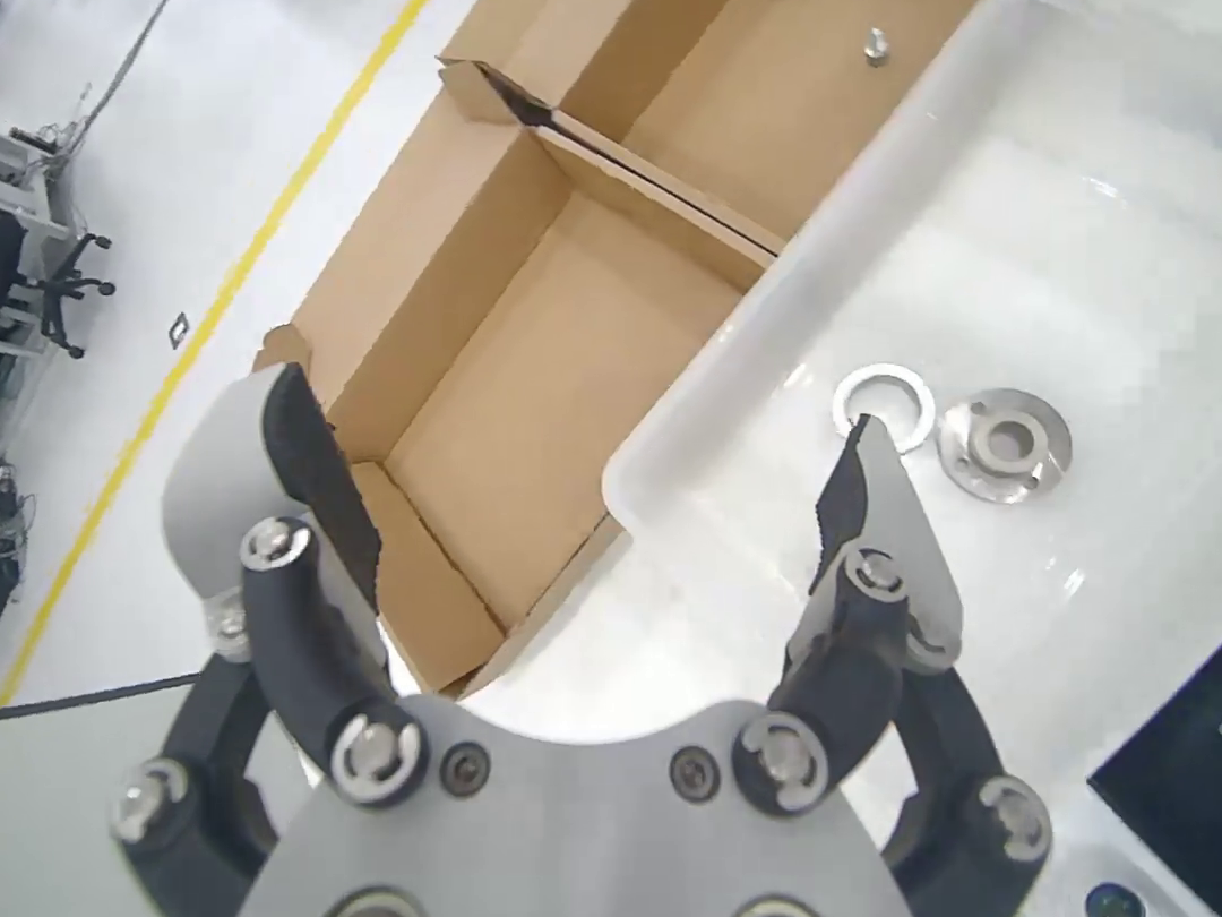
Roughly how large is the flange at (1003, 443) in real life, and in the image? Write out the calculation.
Real size: about 5.6 cm
Opposite edges: (990, 389), (1018, 502)
Size in the image = sqrt((1018 - 990)^2 + (502 - 389)^2) = 116 px
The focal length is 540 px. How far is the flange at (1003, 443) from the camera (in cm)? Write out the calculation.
Depth = focal length * real size / size in the image = 540 * 5.6 / 116 = 26.1 cm
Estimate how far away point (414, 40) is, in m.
1.774
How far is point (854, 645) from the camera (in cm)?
7.2
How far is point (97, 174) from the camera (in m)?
2.865
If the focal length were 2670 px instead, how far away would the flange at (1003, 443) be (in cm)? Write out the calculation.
Depth = focal length * real size / size in the image = 2670 * 5.6 / 116 = 128.9 cm
